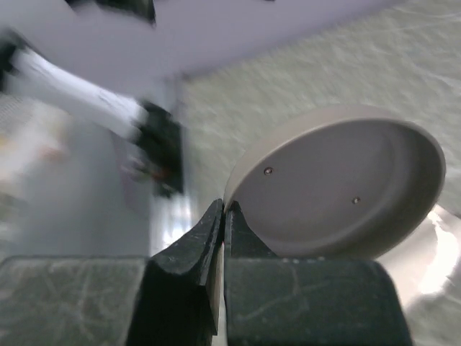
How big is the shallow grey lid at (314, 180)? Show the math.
True size ≈ 10.6 cm
Endpoints: (229, 178), (442, 183)
Size in the image = √((442 - 229)² + (183 - 178)²) = 213 px
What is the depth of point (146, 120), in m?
0.535
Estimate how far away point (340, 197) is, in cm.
16.9
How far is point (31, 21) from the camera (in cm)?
64.7
